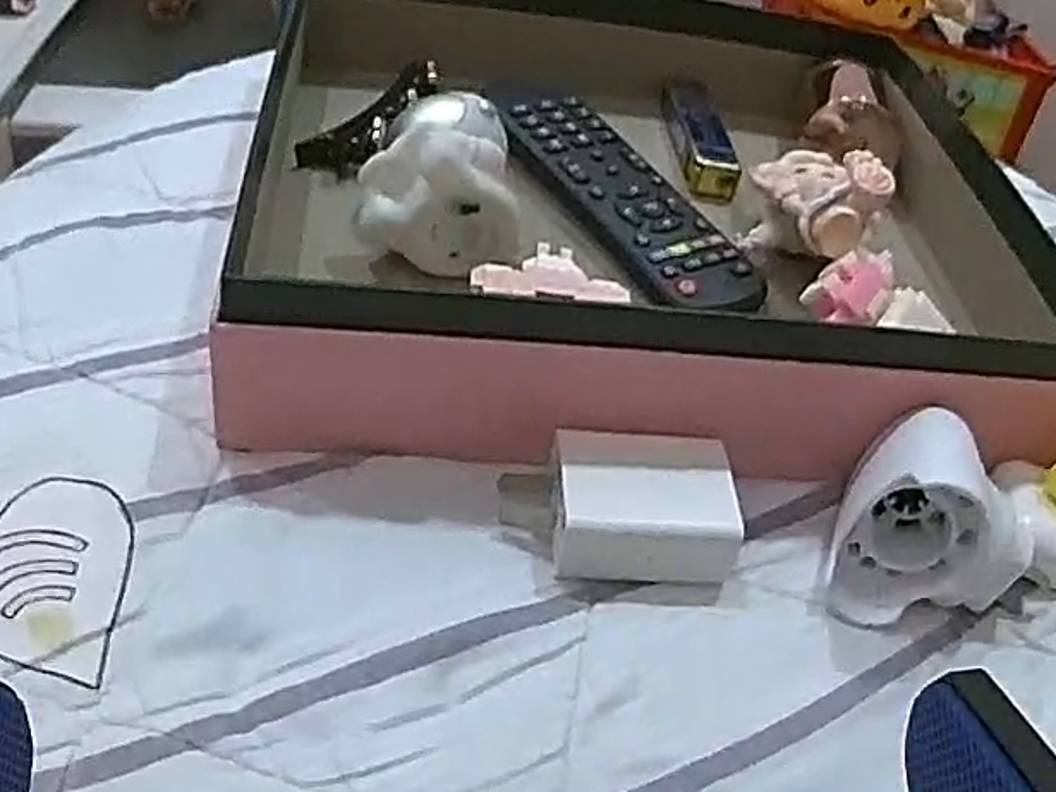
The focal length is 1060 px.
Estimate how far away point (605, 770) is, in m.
0.234
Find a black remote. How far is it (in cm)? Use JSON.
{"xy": [632, 208], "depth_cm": 38.1}
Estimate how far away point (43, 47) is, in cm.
106.1
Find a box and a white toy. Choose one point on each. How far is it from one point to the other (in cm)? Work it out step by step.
Box: at (335, 349), depth ~ 27.5 cm
White toy: at (442, 201), depth ~ 33.3 cm
Gap across the image ~ 5.5 cm
Depth gap = 33.3 - 27.5 = 5.8 cm
Total distance = sqrt(gap across the image**2 + depth gap**2) = sqrt(5.5**2 + 5.8**2) = 8.0 cm
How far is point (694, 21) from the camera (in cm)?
45.2
